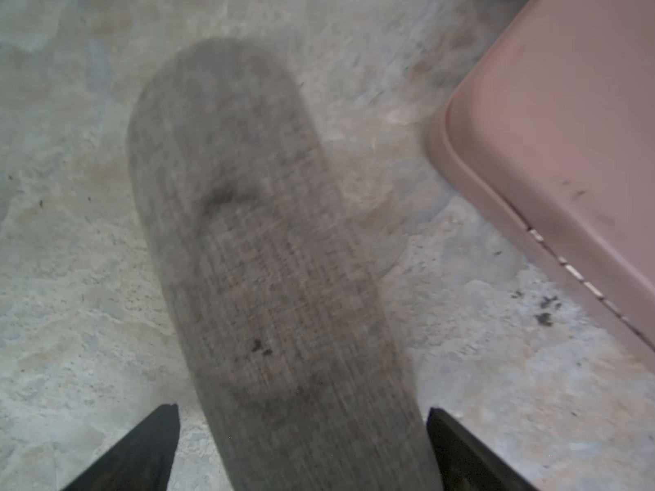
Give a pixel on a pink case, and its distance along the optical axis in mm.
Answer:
(600,149), 83 mm

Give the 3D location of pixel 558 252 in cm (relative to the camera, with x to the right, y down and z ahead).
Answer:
(7.1, 0.2, 9.3)

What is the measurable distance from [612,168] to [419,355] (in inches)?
2.99

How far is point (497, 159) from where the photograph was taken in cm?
8.3

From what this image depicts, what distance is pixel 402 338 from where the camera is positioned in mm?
106

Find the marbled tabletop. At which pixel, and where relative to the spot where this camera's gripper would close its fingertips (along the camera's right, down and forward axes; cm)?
(26, 212), offset (-11.4, -6.8, 0.9)

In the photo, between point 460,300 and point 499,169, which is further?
point 460,300

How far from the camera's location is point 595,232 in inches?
3.30

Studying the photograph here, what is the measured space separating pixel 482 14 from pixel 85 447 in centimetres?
22.1

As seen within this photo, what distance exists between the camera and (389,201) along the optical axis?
106 mm

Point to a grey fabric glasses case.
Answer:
[253,238]

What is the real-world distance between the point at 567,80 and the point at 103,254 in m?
0.16

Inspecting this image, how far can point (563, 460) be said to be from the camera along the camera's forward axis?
0.358 feet

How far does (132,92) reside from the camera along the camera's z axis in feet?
0.34

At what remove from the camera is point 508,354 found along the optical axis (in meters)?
0.11

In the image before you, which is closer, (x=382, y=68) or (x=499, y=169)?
(x=499, y=169)

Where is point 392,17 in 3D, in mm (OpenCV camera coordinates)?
(23, -77, 105)

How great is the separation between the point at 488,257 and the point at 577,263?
23mm

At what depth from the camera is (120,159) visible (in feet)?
0.34
